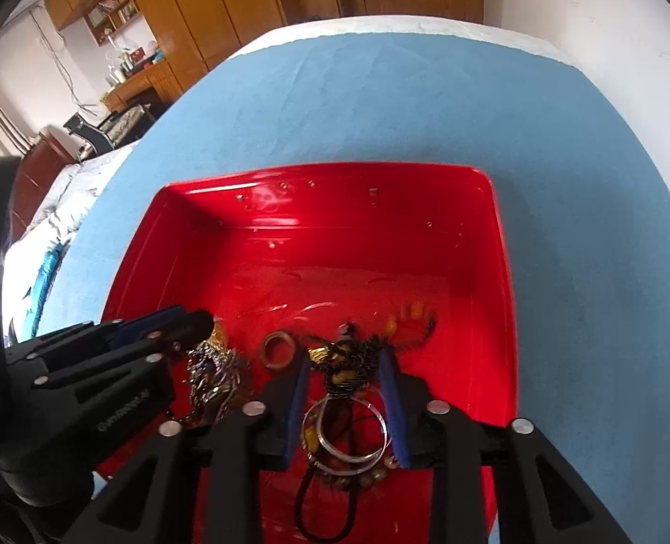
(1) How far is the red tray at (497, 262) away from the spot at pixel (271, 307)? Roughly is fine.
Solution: 6 in
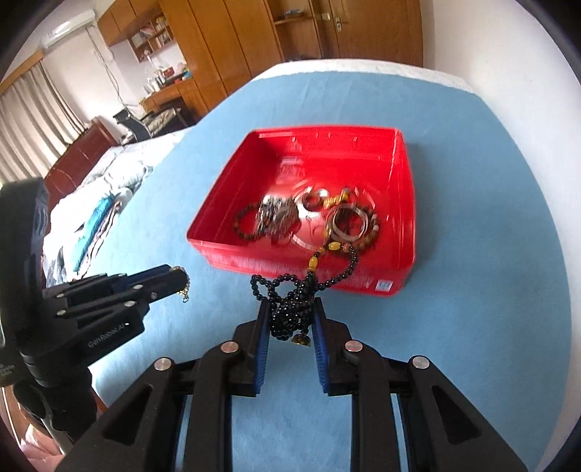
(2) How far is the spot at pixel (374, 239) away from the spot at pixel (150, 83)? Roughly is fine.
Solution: 142 in
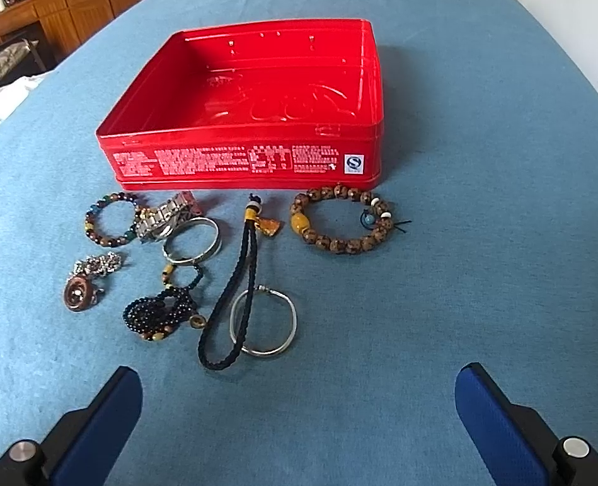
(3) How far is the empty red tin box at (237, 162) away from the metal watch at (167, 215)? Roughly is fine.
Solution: 3 in
